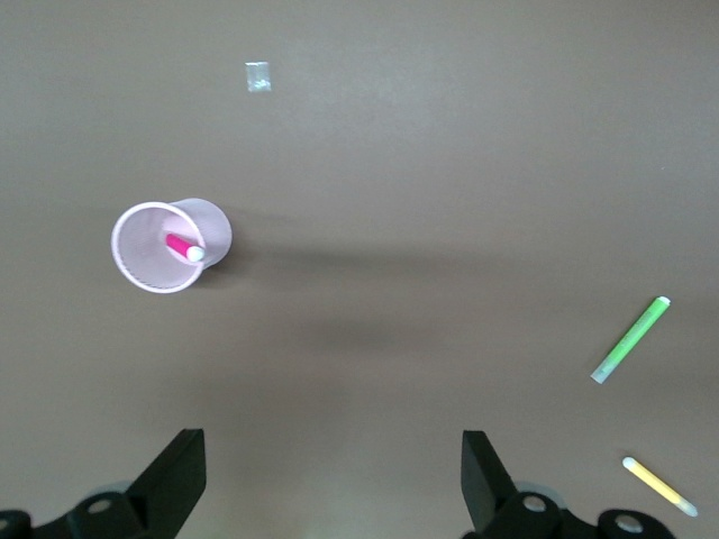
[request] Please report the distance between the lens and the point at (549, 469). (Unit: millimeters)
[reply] 594 millimeters
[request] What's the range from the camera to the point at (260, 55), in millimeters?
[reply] 461 millimeters
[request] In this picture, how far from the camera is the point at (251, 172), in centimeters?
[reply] 49.3 centimeters
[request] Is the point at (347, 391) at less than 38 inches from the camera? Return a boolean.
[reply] true
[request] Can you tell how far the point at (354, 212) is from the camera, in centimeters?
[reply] 50.4 centimeters
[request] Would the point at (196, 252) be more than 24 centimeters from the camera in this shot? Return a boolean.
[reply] true
